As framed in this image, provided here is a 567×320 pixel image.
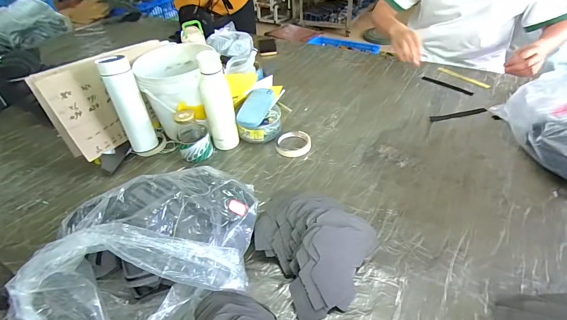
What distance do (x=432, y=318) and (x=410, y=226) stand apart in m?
0.163

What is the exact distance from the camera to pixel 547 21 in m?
0.880

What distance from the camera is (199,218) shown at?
435 millimetres

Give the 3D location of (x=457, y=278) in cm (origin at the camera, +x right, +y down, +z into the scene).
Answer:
(28.1, 19.0, 47.3)

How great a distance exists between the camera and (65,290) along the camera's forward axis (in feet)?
1.370

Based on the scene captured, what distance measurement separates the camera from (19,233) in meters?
0.608

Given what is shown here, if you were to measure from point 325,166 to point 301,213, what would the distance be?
0.668 feet

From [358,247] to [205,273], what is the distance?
253mm

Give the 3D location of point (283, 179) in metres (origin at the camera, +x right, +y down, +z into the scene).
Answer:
(0.001, 0.045, 0.685)

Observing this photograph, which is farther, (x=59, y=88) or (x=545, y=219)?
(x=59, y=88)

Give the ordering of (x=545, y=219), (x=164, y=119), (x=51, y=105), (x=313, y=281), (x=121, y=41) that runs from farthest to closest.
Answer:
(x=121, y=41) > (x=164, y=119) > (x=51, y=105) > (x=545, y=219) > (x=313, y=281)

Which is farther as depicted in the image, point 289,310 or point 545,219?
point 545,219

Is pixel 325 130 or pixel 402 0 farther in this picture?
pixel 402 0

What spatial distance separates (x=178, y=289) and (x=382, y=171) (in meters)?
0.475

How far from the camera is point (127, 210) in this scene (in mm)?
447

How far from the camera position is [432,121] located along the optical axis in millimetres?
782

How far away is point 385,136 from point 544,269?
401 mm

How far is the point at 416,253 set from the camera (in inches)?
20.11

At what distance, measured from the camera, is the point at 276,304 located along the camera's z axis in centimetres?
46.9

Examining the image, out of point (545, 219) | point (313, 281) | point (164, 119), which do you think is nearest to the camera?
point (313, 281)

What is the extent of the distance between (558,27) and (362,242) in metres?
0.950

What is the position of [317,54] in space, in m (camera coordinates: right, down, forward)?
(0.131, -0.410, 1.145)

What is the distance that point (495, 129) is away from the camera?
0.731 m
